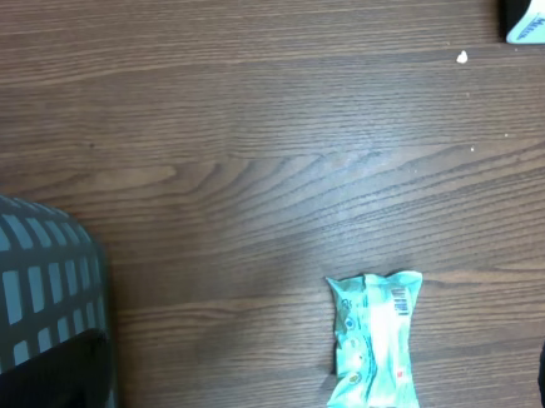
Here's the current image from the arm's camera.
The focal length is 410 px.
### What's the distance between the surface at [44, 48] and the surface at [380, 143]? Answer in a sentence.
The estimated distance from the surface at [380, 143] to the surface at [44, 48] is 311 millimetres.

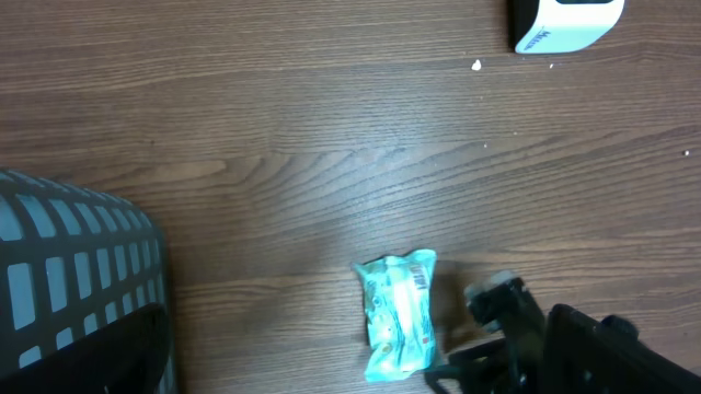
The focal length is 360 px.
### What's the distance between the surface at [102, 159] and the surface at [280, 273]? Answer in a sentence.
The estimated distance from the surface at [280, 273] to the surface at [102, 159] is 212 millimetres.

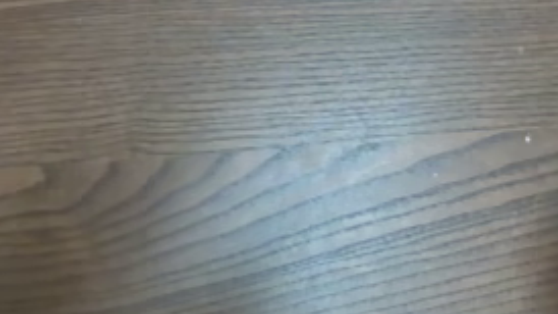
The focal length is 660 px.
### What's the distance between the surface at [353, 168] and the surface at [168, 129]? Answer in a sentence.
The estimated distance from the surface at [168, 129] to the surface at [353, 168] is 107 millimetres.

